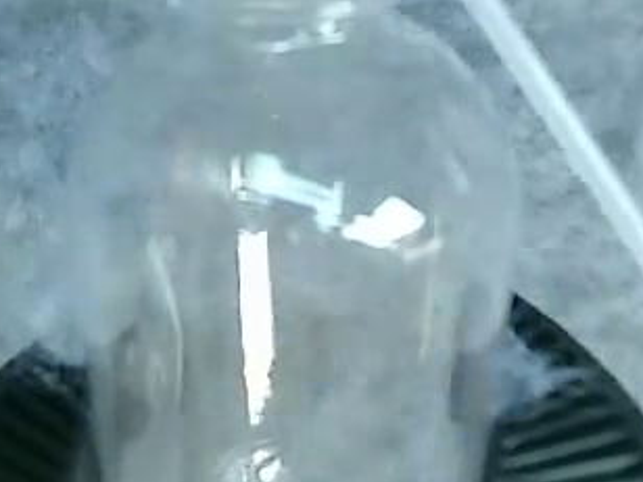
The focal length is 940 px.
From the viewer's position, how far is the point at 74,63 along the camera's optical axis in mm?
116

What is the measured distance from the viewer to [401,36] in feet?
0.412

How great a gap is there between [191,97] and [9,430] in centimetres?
5.0

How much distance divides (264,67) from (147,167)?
2.2 cm

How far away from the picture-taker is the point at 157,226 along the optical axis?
131mm

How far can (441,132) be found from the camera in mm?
129

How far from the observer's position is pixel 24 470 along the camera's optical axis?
11.1 centimetres

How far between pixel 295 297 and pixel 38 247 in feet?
0.122

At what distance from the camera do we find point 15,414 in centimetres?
11.9

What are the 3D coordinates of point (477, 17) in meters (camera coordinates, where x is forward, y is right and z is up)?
(0.114, 0.018, 0.027)

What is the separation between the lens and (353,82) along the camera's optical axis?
0.126 metres

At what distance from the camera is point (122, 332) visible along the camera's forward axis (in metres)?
0.132

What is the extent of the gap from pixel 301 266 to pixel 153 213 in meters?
0.022

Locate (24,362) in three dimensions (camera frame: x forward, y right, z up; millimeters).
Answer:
(129, -41, -17)
